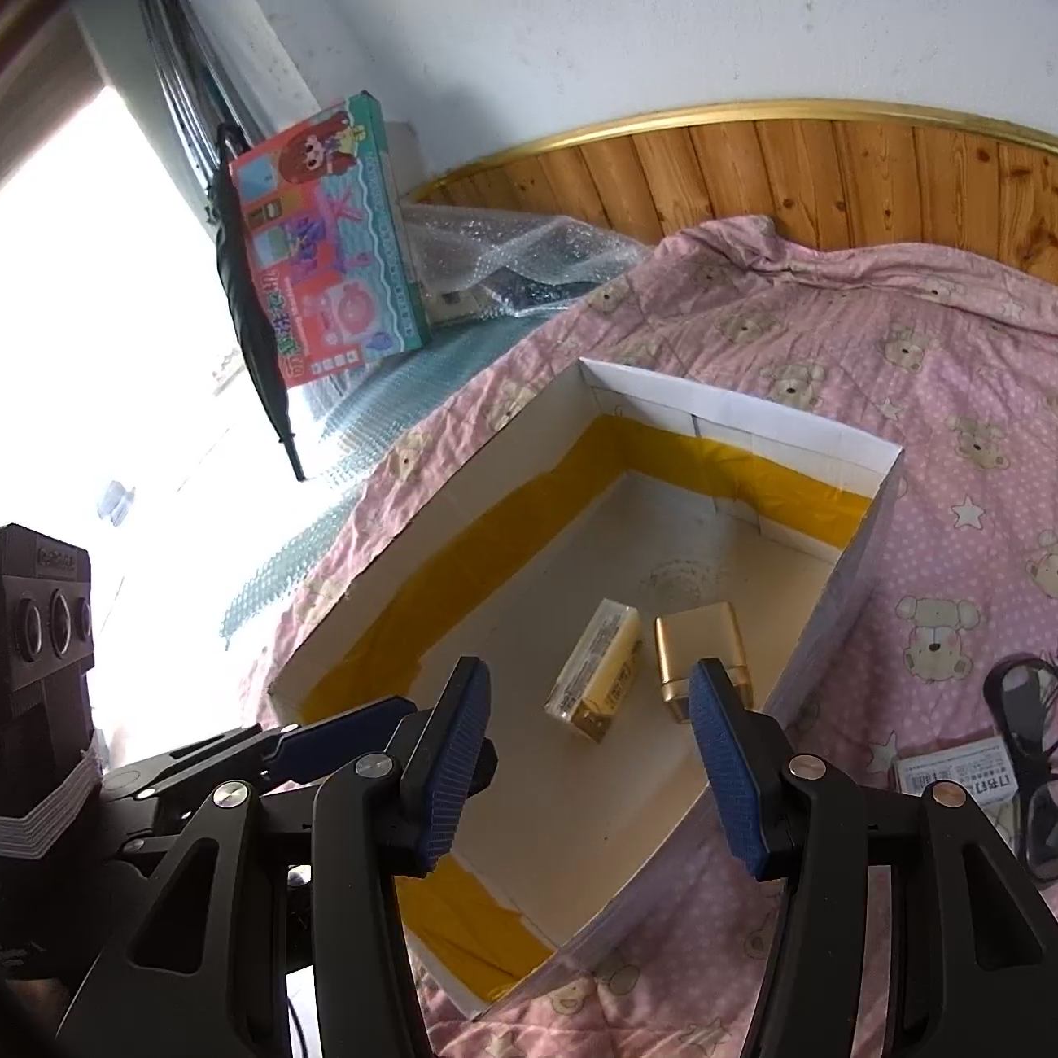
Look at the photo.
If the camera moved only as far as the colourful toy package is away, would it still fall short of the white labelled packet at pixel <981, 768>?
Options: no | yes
no
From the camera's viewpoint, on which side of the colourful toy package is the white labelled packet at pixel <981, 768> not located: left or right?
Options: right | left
left
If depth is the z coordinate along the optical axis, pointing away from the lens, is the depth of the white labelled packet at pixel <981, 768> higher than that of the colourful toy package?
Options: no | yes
no
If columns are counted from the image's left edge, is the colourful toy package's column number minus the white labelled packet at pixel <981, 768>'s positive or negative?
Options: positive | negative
negative
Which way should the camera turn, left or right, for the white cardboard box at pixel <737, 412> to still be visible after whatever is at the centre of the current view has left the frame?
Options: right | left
right
